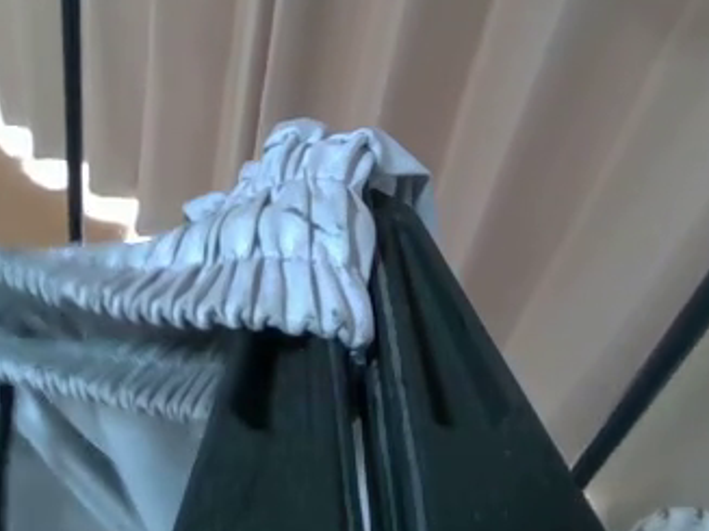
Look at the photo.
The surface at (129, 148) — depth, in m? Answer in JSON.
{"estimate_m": 1.246}
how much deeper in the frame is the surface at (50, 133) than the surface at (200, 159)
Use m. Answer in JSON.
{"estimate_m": 0.195}
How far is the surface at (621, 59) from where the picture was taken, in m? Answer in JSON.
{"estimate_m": 0.770}
